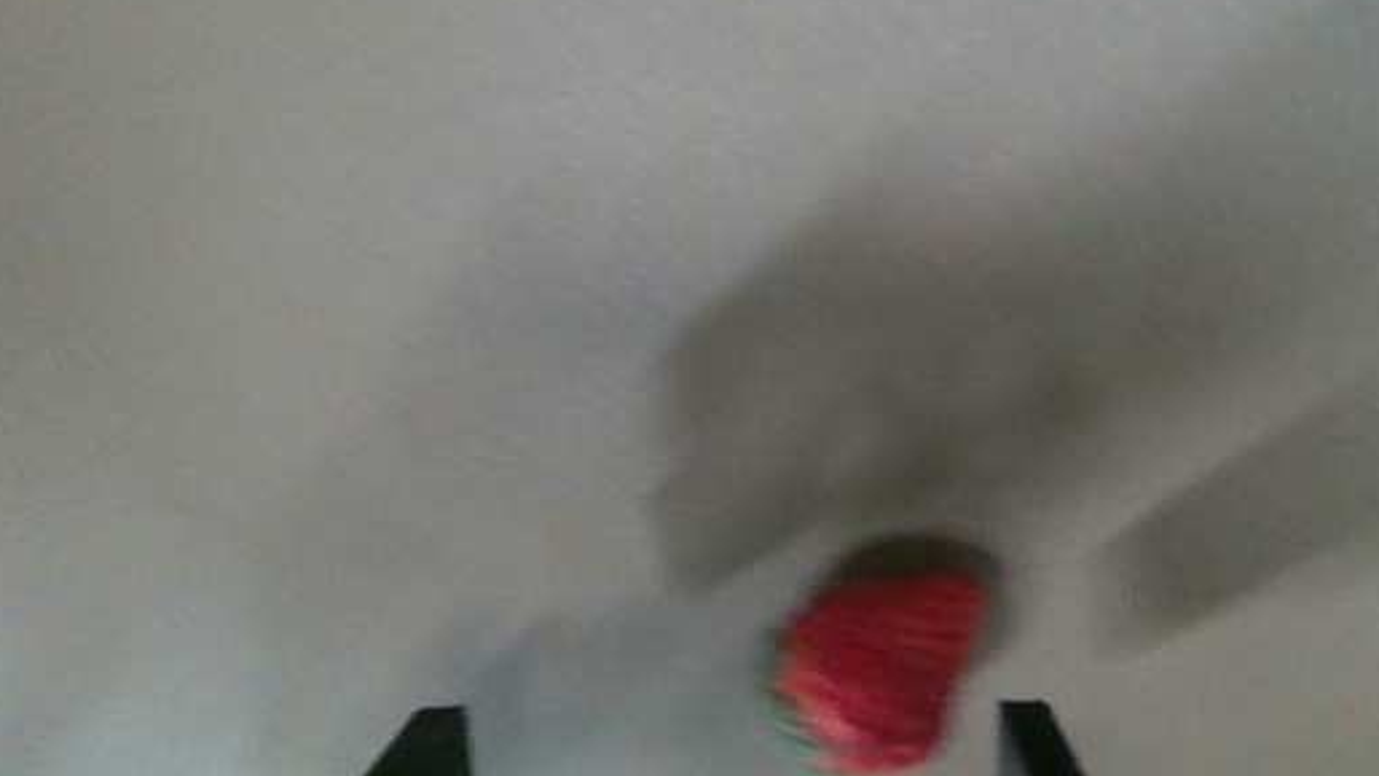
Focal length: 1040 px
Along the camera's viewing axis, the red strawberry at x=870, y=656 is 6 in out.
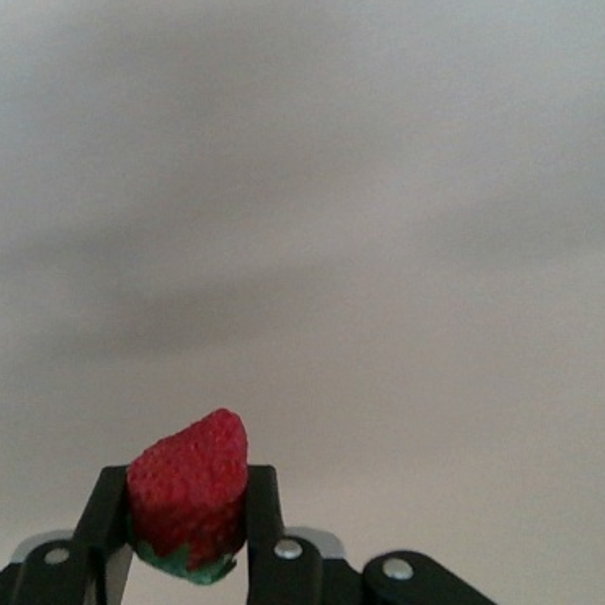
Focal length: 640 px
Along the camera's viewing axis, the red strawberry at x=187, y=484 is 6 in out.
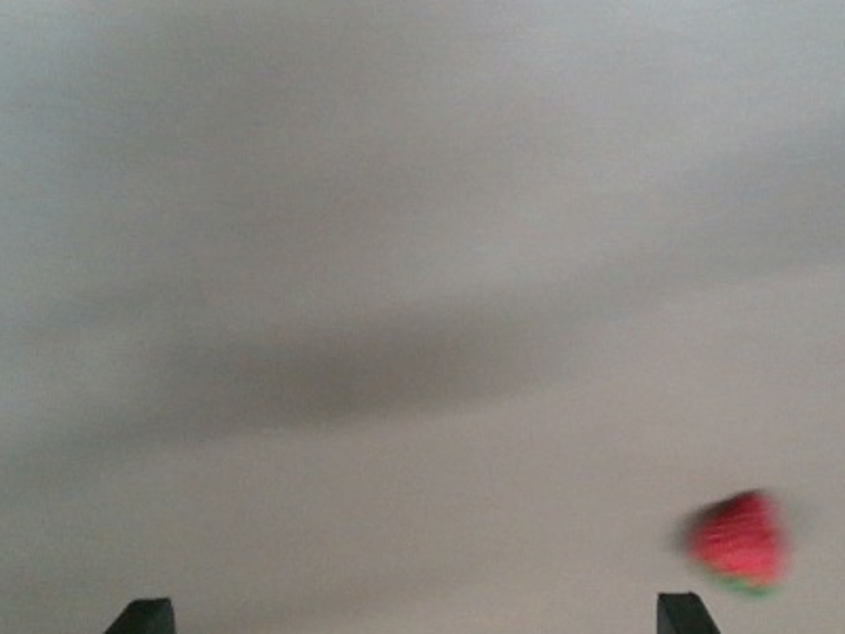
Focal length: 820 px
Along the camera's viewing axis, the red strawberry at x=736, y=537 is 12 in out.
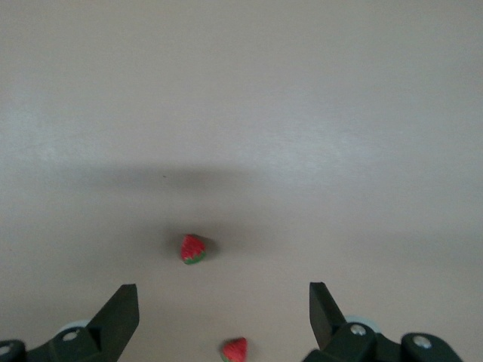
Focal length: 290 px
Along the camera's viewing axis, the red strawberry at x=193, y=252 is 15 in out.
